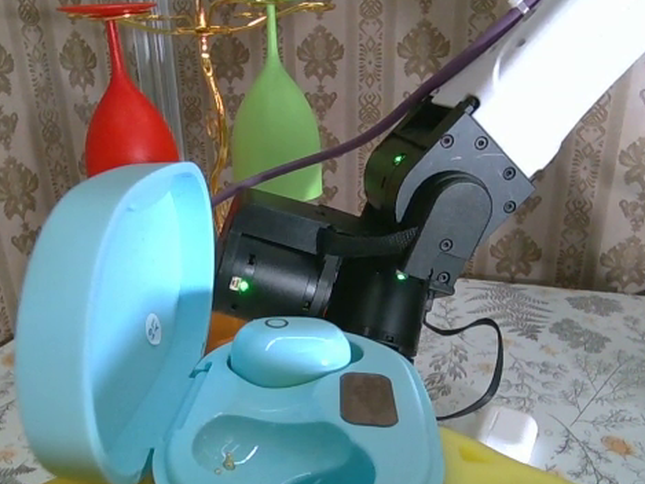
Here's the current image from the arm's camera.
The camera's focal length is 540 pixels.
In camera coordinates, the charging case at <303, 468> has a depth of 7.1 centimeters.
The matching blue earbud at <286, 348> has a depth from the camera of 8.7 centimeters.
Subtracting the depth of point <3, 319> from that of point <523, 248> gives 16.7 centimeters.
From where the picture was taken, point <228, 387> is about 8.3 centimeters away.
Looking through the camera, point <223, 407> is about 7.7 centimeters away.
